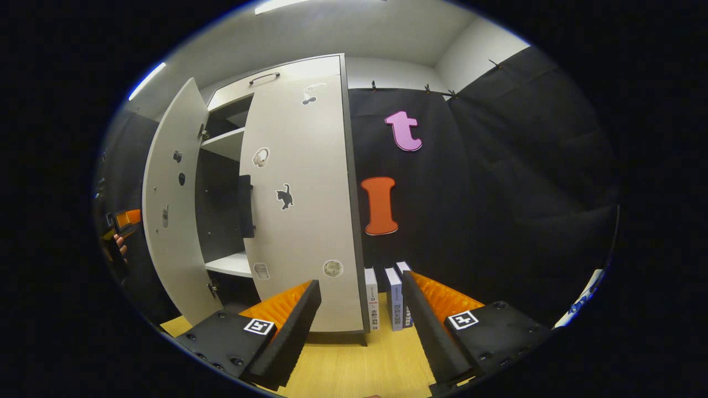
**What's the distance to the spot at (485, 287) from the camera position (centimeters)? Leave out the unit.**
71

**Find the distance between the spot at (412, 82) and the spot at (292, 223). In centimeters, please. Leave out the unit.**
150

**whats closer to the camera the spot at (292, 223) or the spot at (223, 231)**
spot at (292, 223)

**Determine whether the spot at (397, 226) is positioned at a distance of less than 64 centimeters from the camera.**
Nope

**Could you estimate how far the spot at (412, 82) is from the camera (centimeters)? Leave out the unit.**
106

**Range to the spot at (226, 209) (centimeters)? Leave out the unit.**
57

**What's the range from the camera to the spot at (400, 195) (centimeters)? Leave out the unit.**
85

